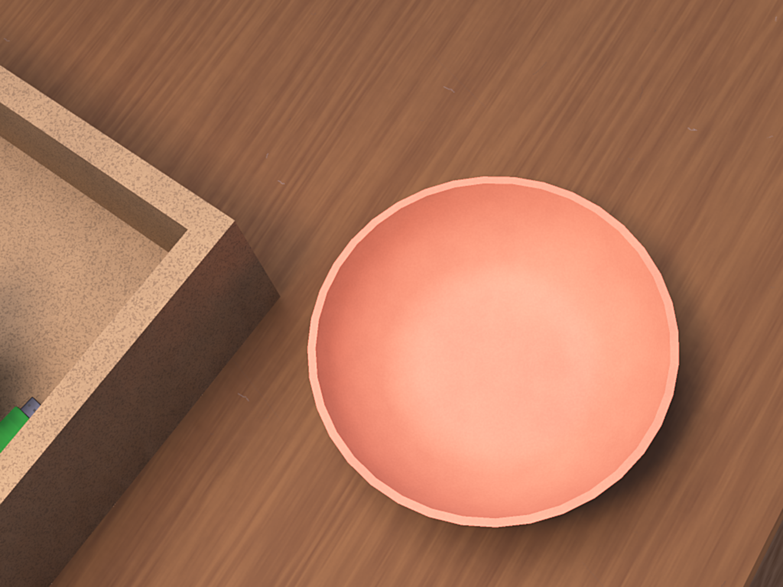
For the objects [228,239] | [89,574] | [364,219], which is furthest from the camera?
[364,219]

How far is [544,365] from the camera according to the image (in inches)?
16.96

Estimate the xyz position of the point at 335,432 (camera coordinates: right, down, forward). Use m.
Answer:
(-0.021, 0.051, 0.399)

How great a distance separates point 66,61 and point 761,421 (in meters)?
0.354

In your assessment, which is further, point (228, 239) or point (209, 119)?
point (209, 119)

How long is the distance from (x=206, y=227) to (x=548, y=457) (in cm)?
15.5

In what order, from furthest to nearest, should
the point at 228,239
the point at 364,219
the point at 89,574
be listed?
the point at 364,219 > the point at 89,574 > the point at 228,239

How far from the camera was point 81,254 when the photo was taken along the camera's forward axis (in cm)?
47.7

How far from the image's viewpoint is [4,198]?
49.3cm

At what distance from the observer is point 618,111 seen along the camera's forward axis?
18.63 inches

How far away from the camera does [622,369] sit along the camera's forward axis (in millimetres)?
416

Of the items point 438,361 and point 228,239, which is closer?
point 228,239

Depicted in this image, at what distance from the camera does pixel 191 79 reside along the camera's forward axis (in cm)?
50.8

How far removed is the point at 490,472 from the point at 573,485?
3.6 cm

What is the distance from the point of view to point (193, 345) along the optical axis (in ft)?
1.372

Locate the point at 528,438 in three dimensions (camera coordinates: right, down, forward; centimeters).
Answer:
(5.3, 5.6, 42.1)

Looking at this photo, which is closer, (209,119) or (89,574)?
(89,574)

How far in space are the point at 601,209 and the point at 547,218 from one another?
24 mm

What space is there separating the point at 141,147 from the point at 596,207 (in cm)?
21.2

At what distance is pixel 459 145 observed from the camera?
0.477 m

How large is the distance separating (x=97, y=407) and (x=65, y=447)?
0.017 metres

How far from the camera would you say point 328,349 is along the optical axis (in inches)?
16.50

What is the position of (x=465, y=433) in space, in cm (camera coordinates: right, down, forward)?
(2.9, 5.5, 42.5)
